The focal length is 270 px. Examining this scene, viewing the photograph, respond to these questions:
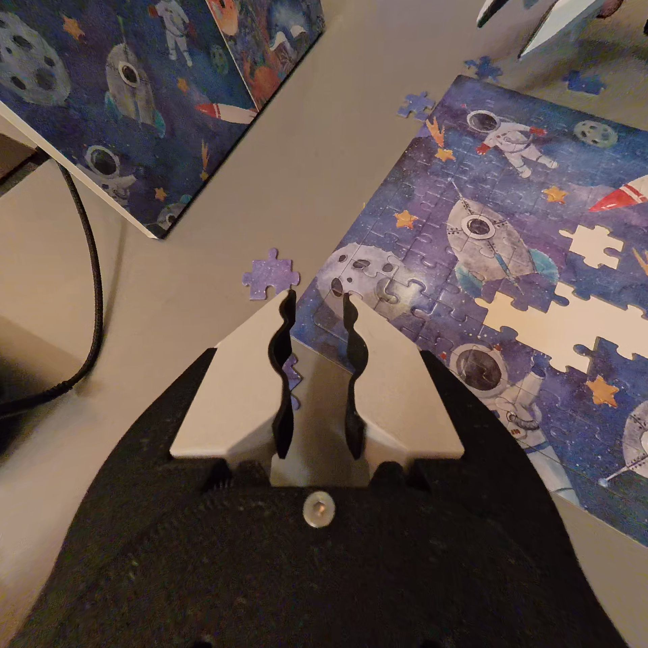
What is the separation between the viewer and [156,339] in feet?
0.55

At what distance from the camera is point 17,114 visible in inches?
4.96

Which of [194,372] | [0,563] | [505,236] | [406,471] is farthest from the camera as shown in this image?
[505,236]

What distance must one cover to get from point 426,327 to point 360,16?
361 mm

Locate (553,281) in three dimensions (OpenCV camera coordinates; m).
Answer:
(0.149, -0.027, 0.177)

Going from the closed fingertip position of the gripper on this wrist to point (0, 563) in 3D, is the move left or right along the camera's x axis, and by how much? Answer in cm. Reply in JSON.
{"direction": "left", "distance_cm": 15.4}

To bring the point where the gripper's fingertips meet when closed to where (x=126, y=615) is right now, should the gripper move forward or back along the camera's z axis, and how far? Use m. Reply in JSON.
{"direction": "back", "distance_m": 0.114}

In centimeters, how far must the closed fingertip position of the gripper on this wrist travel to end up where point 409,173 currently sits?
13.8

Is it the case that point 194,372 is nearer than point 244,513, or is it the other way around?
point 244,513

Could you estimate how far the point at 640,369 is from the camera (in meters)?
0.16

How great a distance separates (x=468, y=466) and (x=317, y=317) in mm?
122

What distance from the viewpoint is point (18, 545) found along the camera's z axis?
0.13 m

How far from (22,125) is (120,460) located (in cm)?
17.6

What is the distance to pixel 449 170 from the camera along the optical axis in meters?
0.21

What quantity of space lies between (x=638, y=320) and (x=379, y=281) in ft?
0.52

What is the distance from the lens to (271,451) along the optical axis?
7.2cm

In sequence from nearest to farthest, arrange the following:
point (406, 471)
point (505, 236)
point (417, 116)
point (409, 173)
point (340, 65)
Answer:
point (406, 471), point (505, 236), point (409, 173), point (417, 116), point (340, 65)

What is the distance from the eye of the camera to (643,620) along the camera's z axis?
0.386ft

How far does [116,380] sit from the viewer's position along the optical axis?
6.31 inches

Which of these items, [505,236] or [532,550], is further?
[505,236]

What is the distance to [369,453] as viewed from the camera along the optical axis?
0.240 ft

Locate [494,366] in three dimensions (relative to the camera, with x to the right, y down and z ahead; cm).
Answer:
(10.0, 2.5, 15.9)

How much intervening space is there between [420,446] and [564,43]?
1.401ft

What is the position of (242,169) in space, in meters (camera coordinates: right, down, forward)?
(-0.065, -0.124, 0.219)

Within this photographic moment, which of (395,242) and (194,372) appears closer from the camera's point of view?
(194,372)

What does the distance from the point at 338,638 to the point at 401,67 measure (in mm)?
374

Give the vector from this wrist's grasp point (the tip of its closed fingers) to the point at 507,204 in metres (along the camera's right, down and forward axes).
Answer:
(0.135, -0.074, 0.048)
